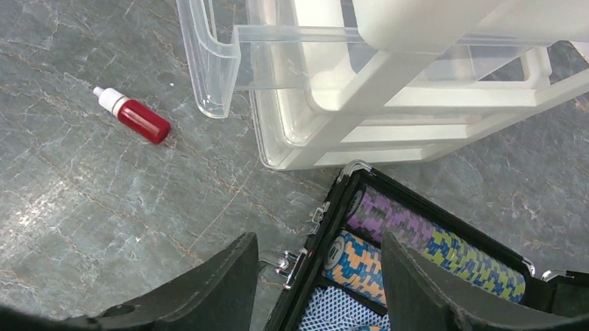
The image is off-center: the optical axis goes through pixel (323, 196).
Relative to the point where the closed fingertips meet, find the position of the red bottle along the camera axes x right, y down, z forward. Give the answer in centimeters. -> (-14.4, -8.1, 13.2)
